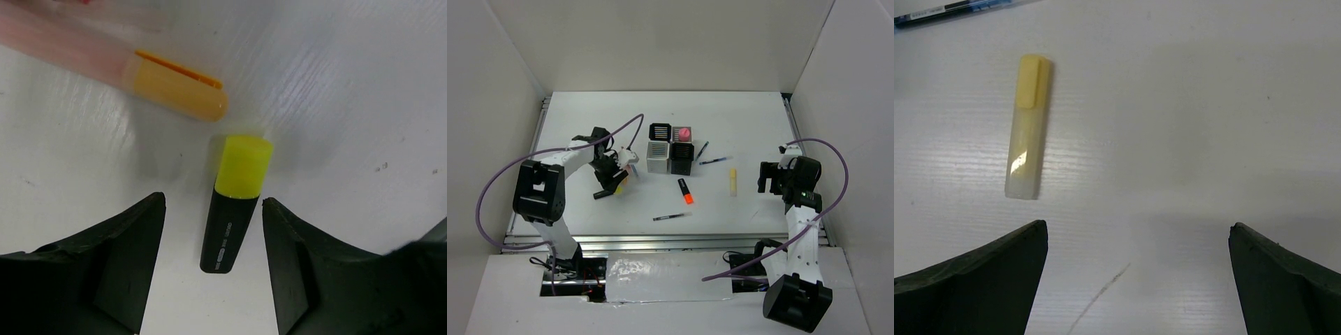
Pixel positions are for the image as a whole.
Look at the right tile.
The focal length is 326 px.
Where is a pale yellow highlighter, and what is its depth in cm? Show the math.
Location: (1027, 127)
Endpoints: (1020, 198), (1037, 54)
Size in the image = sqrt((1037 - 1020)^2 + (198 - 54)^2) = 145 px
Physical size: about 11.8 cm
Depth = focal length * physical size / size in the image = 326 * 11.8 / 145 = 26.5 cm
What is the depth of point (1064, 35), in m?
0.271
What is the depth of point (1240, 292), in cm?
13.0
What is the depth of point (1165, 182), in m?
0.272
